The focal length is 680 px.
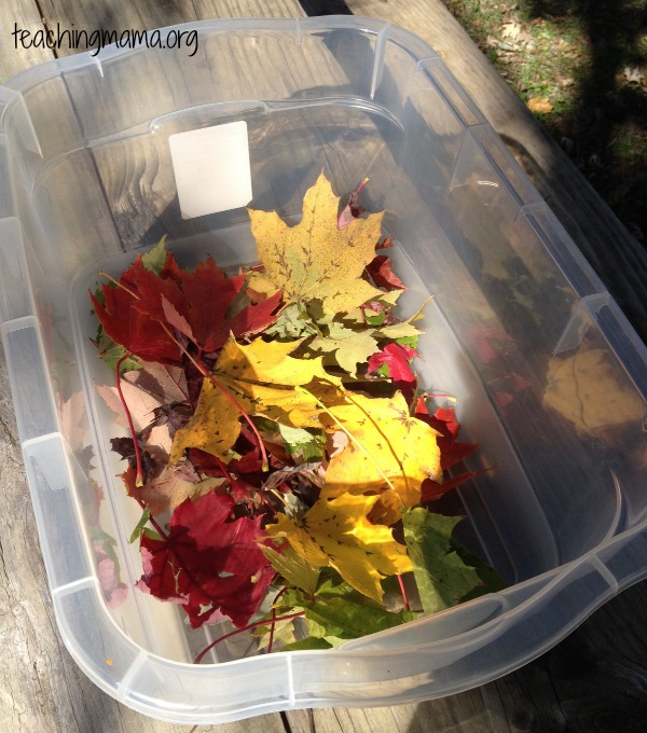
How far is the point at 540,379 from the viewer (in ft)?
2.38

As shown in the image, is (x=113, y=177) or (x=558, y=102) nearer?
(x=113, y=177)

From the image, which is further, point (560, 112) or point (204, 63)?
point (560, 112)

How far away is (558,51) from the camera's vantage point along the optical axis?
1417 millimetres

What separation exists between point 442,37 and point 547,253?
0.45 meters

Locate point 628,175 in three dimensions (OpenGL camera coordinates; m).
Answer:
(0.56, 0.35, -1.25)

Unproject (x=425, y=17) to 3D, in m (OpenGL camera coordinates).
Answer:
(0.15, 0.50, -0.96)

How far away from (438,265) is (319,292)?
0.65 feet

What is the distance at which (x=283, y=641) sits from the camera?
63 cm

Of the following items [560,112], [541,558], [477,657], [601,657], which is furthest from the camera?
[560,112]

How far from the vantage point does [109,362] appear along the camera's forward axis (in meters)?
0.73

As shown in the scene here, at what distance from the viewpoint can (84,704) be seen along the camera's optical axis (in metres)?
0.55

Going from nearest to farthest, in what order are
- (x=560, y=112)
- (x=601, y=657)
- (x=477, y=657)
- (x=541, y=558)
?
(x=477, y=657)
(x=601, y=657)
(x=541, y=558)
(x=560, y=112)

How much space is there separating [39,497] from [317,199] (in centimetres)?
41

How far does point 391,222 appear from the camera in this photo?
3.04ft

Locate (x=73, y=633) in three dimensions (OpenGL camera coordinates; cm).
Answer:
(-17, -18, -46)

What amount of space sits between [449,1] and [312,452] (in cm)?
125

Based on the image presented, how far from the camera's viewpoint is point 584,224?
83 cm

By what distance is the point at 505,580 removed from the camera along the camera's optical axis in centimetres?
75

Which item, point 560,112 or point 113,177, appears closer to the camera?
point 113,177

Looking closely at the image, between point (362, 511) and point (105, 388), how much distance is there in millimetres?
287

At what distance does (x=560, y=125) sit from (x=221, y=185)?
78 centimetres

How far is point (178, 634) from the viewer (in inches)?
25.2
